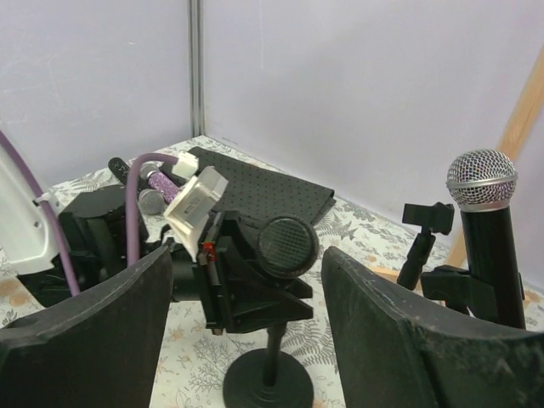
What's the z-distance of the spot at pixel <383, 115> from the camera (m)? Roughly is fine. 0.77m
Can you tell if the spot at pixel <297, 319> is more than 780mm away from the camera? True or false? false
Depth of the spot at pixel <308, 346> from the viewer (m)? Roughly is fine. 0.53m
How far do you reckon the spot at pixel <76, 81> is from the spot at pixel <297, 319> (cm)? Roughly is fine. 75cm
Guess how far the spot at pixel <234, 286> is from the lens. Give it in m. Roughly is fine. 0.33m
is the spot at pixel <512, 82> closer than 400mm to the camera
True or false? false
